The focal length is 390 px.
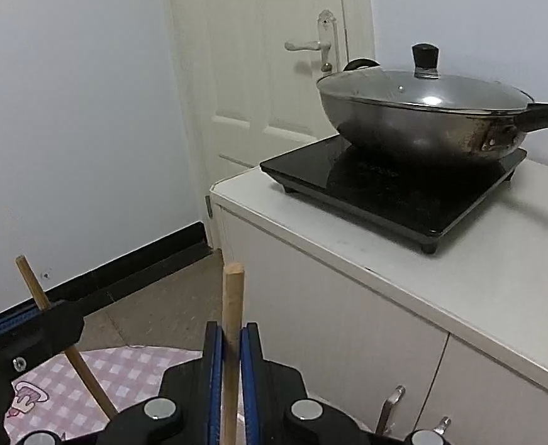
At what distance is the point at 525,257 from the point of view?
371 millimetres

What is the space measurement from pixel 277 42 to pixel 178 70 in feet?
2.093

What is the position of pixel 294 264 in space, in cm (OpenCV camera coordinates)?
(2.5, 5.2, 47.8)

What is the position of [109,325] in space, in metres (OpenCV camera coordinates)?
(-0.646, 0.411, 1.412)

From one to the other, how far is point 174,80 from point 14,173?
758mm

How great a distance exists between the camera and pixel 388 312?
37.6 centimetres

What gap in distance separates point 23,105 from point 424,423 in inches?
59.31

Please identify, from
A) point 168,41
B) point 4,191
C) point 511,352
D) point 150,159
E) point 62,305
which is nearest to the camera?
point 62,305

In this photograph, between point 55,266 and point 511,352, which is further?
point 55,266

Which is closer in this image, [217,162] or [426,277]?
[426,277]

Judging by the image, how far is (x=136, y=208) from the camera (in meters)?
1.625

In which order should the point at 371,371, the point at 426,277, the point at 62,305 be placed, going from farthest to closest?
the point at 371,371 → the point at 426,277 → the point at 62,305

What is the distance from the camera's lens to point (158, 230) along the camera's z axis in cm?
173.4

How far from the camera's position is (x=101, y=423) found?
12.02 inches

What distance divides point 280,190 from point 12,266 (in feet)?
4.383

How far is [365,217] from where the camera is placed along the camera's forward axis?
0.423 m

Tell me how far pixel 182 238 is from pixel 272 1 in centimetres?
118.1

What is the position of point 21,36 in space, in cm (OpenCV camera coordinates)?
(-89.1, -69.8, 108.2)

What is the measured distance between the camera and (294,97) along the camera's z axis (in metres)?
1.072

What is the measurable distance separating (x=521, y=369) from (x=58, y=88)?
1545 mm

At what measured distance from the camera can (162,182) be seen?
1663mm

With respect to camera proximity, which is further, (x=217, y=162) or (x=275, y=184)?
(x=217, y=162)

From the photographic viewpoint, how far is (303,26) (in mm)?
926
